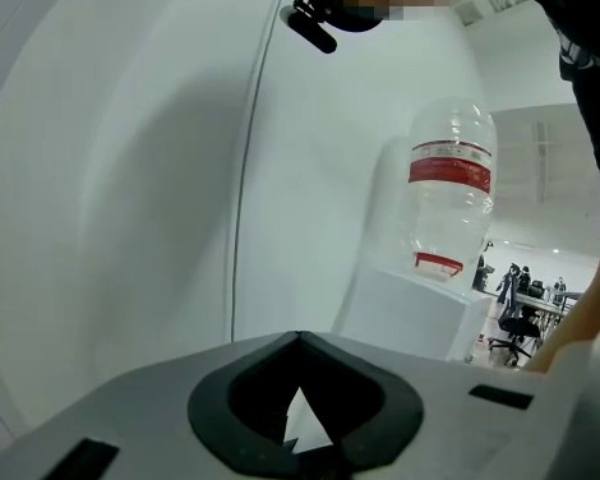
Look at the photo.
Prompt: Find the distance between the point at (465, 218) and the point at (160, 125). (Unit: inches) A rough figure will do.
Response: 25 inches or so.

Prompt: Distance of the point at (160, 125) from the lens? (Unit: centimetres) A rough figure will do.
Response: Somewhere near 23 centimetres.

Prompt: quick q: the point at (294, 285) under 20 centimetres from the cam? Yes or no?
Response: No

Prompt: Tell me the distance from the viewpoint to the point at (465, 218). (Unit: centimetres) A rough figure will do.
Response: It's about 37 centimetres away.

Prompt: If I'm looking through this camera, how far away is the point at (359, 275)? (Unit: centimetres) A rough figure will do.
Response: Roughly 50 centimetres from the viewpoint.

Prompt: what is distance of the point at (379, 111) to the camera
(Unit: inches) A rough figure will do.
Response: Estimated at 16 inches.

